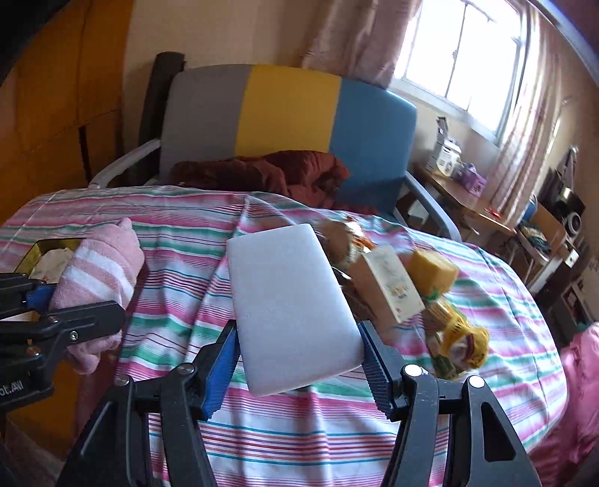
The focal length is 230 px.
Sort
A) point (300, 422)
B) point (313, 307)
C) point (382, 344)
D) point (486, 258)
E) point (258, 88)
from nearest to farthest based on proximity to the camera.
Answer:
point (382, 344), point (313, 307), point (300, 422), point (486, 258), point (258, 88)

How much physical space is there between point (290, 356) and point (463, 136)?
5.185ft

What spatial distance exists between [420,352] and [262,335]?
0.802 feet

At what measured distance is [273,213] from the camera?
15.15 inches

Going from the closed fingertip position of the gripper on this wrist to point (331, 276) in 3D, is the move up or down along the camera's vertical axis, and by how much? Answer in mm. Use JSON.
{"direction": "up", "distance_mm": 29}

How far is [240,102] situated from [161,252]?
0.764 meters

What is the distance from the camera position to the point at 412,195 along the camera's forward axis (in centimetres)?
120.7

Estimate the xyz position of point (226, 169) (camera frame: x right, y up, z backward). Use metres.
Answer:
(-0.211, 0.271, -0.616)

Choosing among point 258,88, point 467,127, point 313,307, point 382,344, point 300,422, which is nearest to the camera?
point 382,344

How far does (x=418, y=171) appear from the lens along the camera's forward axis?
3.520 ft

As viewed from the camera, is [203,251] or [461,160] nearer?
[203,251]

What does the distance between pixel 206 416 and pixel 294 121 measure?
93.5cm

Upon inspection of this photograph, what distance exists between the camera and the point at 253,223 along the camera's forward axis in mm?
384

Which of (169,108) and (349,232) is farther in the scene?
(169,108)

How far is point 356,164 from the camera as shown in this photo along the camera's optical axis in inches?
34.15

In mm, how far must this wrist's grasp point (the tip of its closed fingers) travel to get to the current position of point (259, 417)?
118

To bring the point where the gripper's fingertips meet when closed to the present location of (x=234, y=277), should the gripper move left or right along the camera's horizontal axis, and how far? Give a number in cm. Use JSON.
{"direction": "left", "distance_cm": 3.7}

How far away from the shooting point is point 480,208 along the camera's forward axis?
822 mm

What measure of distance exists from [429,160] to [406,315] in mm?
1148

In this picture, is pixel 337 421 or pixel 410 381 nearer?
pixel 410 381

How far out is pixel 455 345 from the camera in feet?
0.664

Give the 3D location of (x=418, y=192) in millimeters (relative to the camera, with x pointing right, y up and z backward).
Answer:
(479, 279, -800)

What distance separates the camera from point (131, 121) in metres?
0.913

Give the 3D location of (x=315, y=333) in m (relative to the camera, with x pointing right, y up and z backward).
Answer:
(0.008, -0.034, -0.106)

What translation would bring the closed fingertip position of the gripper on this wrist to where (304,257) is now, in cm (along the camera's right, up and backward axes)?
(0.2, 3.9, -0.5)

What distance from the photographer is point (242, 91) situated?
71.7 centimetres

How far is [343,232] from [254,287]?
0.797 feet
